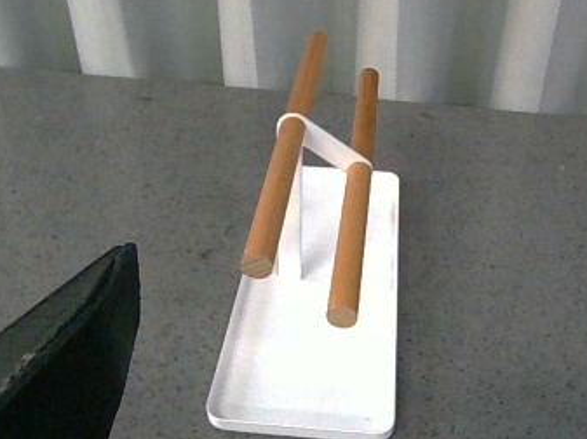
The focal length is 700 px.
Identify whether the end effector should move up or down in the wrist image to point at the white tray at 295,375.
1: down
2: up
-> 1: down
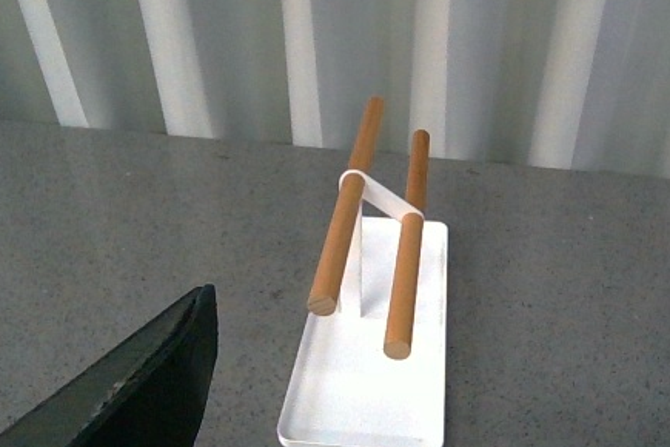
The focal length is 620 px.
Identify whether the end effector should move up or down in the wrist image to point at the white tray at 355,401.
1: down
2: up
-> 1: down
